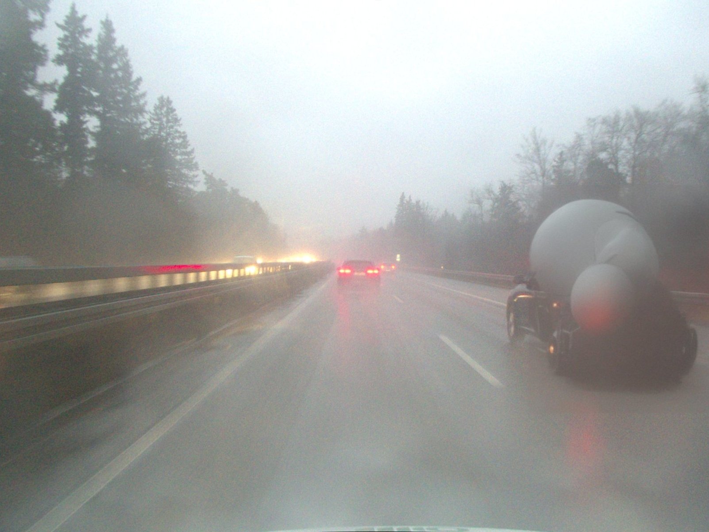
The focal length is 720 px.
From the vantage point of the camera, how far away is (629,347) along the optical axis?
9.11m

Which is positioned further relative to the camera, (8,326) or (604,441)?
(604,441)

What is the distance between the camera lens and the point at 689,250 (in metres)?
9.09

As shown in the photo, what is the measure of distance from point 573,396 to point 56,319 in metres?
6.54

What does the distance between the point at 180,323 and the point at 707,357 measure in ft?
28.3

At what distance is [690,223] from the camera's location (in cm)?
905

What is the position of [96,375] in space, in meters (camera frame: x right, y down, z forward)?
(-2.72, 1.10, 7.64)

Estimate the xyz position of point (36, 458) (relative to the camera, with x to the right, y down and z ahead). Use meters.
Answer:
(-2.52, 1.45, 5.75)

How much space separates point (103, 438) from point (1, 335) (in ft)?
6.03

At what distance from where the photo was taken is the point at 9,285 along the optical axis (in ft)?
25.6

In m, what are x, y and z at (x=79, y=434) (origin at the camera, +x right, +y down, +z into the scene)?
(-2.49, 1.45, 6.56)

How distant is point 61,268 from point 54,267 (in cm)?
40

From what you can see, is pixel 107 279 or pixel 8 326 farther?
pixel 107 279

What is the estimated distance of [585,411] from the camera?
29.7 feet

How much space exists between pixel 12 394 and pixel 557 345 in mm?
6484

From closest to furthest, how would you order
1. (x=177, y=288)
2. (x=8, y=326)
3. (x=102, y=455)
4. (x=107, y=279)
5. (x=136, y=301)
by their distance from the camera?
(x=102, y=455) → (x=8, y=326) → (x=107, y=279) → (x=136, y=301) → (x=177, y=288)

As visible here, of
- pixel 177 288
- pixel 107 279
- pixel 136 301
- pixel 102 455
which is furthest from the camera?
pixel 177 288

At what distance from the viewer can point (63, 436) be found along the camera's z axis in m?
6.40

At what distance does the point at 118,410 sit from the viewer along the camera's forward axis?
24.3 ft

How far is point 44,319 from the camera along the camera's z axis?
9.02 metres

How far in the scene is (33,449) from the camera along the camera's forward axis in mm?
5983

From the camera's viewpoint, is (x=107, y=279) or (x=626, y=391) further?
(x=107, y=279)

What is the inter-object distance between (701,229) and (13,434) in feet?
26.6
